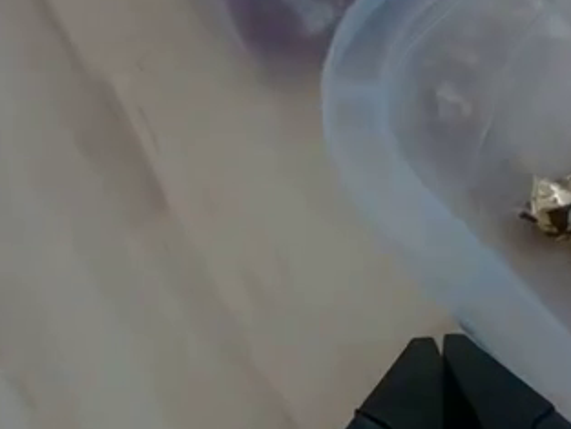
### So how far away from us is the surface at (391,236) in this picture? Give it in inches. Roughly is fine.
10 inches.

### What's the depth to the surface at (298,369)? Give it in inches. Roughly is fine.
9 inches.

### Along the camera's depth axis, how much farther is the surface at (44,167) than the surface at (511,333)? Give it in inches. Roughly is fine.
2 inches.

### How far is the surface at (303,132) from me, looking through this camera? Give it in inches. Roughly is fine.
10 inches.

